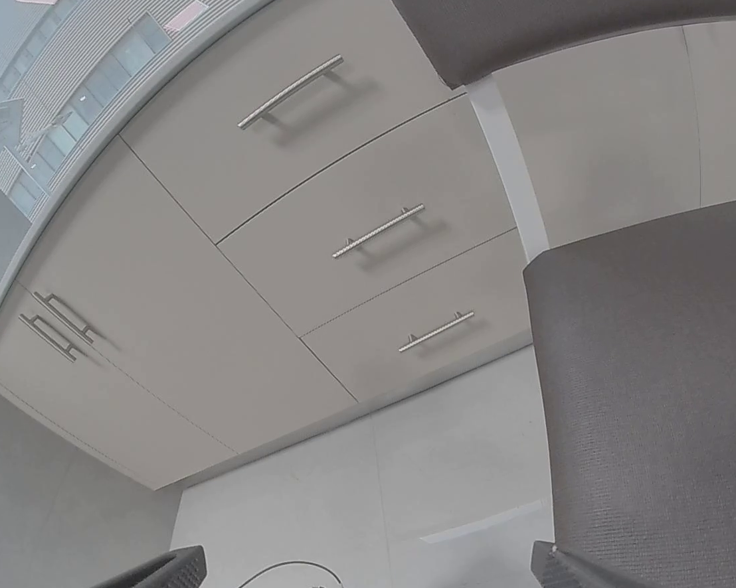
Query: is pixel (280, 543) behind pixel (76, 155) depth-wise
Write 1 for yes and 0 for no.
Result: 1
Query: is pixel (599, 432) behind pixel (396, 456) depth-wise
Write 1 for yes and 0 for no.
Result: 0
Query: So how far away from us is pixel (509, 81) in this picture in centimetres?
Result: 43.1
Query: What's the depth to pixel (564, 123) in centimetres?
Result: 45.9
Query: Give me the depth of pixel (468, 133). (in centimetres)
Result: 46.7
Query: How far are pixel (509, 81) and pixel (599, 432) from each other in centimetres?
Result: 46.0
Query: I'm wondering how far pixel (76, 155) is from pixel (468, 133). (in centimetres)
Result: 54.9
